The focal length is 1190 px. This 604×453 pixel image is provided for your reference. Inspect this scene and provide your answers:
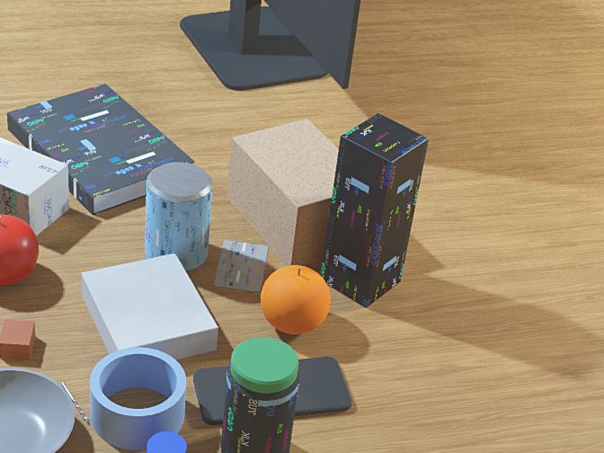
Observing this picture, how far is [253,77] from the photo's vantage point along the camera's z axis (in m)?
1.717

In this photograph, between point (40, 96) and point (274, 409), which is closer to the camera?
point (274, 409)

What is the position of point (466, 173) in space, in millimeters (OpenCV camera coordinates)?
(221, -70, 1592)

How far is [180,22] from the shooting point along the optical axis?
1.830 metres

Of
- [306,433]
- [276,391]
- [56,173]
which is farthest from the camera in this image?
[56,173]

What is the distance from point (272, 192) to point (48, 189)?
0.862ft

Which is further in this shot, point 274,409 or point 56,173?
point 56,173

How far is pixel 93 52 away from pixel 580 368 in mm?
861

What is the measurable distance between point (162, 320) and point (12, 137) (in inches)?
17.19

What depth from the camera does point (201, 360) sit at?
126.0 centimetres

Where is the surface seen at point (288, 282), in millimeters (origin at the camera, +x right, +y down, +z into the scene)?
(-15, 60, 1270)

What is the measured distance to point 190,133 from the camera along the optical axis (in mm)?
1604

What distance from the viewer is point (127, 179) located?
1460mm

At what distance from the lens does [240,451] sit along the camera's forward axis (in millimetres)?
1121

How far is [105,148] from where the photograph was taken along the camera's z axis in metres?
1.507

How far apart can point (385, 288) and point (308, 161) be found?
0.586ft

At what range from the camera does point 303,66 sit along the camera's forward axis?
5.760ft

